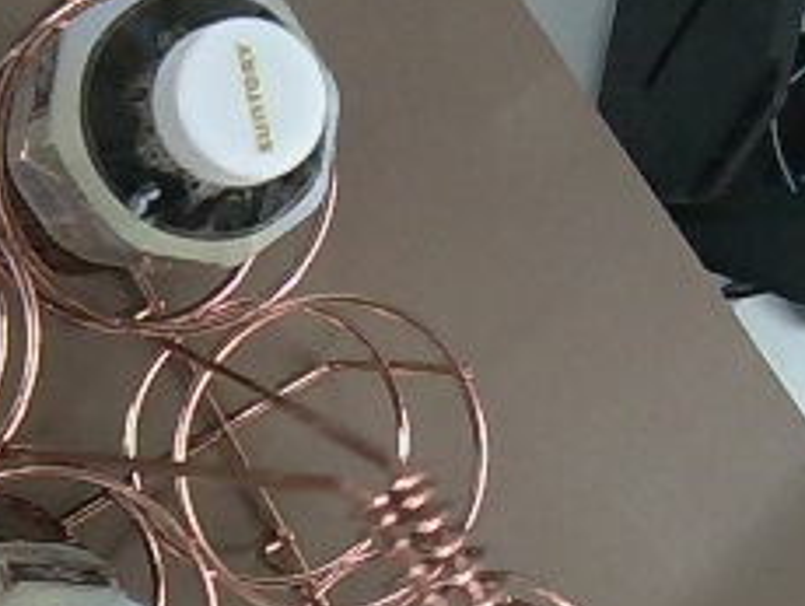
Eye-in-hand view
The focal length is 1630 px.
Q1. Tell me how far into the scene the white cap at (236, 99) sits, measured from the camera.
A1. 35.7 centimetres

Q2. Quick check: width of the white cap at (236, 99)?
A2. 3.9 centimetres

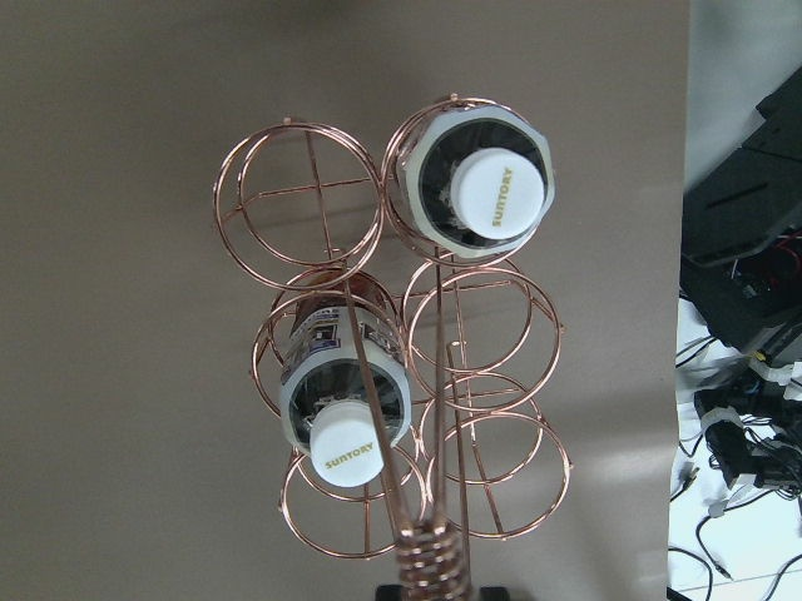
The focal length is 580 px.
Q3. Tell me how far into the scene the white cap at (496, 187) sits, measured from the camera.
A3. 22.9 centimetres

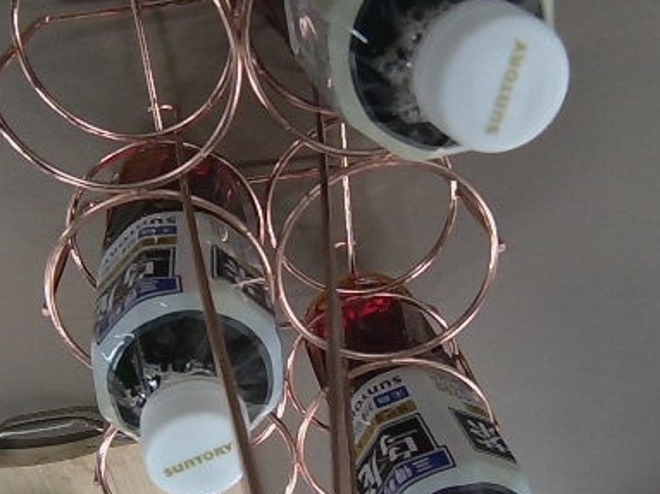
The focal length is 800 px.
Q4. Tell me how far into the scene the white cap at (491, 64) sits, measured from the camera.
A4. 18.8 centimetres

